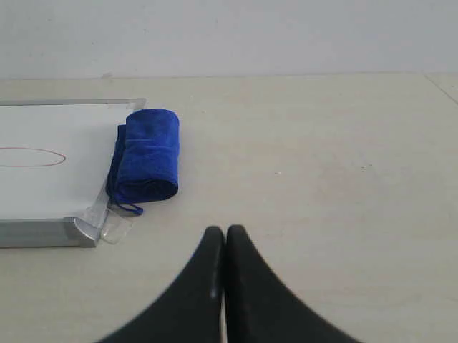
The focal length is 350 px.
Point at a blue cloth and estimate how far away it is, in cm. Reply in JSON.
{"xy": [147, 153], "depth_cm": 40.2}
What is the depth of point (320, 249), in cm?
33.1
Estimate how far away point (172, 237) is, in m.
0.348
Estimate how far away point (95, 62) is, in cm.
65.7
